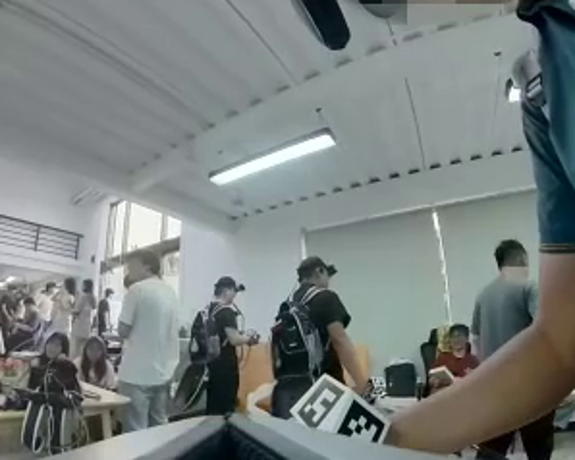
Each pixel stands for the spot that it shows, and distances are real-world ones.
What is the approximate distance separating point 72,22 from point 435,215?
381.3cm

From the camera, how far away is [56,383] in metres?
0.99

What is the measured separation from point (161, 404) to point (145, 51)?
91.22 inches

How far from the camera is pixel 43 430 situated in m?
0.81

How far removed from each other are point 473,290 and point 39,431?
3.92 m

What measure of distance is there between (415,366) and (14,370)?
379.3 centimetres

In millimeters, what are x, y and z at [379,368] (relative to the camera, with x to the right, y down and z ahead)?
(1166, 1625, 3330)

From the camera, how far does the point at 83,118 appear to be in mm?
1984

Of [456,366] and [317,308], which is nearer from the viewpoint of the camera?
[317,308]

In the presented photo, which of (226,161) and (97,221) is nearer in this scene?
(226,161)

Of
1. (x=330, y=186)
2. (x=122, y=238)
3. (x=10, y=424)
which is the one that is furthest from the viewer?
(x=122, y=238)

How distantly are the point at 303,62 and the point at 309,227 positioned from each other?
2.36 metres

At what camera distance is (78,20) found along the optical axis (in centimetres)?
123.3

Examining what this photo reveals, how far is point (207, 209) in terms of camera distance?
155.27 inches

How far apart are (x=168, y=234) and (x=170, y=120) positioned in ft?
10.50

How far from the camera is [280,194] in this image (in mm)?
3830

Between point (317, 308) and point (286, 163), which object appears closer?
point (317, 308)

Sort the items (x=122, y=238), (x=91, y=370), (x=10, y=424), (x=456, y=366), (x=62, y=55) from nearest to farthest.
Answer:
1. (x=10, y=424)
2. (x=62, y=55)
3. (x=91, y=370)
4. (x=456, y=366)
5. (x=122, y=238)

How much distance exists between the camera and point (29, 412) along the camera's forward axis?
802 millimetres

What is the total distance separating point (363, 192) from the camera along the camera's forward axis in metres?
3.75

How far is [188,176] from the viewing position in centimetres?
318.6

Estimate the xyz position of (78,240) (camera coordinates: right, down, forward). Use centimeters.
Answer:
(-430.6, 13.0, 502.9)

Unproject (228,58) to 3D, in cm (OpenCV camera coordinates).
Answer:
(-33.8, -113.2, 177.5)
